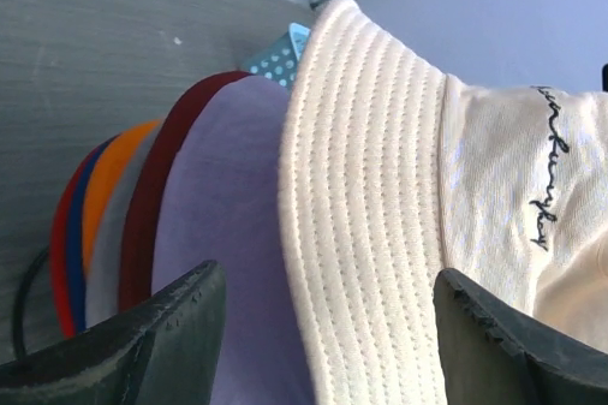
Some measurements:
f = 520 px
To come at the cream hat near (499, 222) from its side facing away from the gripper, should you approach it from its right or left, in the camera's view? right
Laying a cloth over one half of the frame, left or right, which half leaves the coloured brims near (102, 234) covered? left
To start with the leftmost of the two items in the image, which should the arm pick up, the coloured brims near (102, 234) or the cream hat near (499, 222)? the coloured brims
